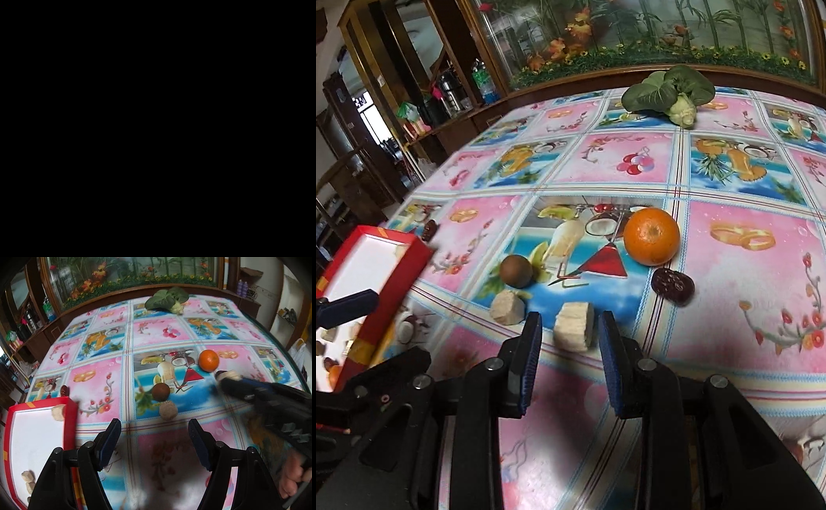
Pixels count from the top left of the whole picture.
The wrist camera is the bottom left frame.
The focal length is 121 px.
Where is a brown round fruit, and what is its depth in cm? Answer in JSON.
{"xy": [160, 392], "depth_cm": 14.8}
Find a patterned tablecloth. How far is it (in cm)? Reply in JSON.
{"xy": [97, 381], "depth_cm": 19.4}
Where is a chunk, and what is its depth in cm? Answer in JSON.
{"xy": [232, 374], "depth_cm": 11.4}
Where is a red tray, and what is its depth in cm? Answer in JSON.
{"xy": [70, 412], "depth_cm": 14.3}
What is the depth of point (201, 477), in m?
0.104
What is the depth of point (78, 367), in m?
0.222
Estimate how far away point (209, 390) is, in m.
0.167
